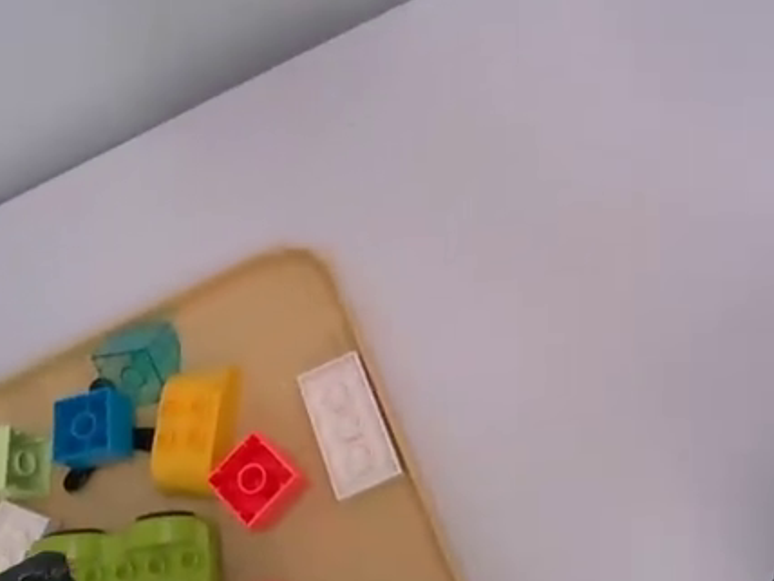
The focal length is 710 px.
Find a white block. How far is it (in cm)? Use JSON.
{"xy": [353, 437], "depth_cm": 32.6}
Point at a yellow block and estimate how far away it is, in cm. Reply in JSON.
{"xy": [196, 404], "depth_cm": 34.0}
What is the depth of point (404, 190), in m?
0.38
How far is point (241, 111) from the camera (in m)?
0.43
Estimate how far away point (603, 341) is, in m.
0.33
